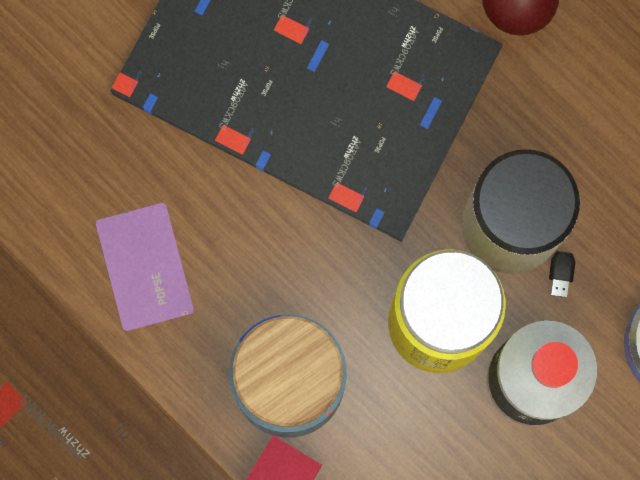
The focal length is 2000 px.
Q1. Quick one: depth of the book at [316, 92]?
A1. 1.49 metres

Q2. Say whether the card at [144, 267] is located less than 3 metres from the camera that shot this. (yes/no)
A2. Yes

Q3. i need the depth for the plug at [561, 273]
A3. 1.48 metres

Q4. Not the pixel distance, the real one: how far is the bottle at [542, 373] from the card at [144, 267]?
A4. 0.32 metres

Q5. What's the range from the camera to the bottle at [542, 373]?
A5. 1.33 metres

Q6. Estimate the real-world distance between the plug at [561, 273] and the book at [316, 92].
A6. 0.23 metres

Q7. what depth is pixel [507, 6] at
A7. 1.46 metres

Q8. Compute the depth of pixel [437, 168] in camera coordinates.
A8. 1.49 metres

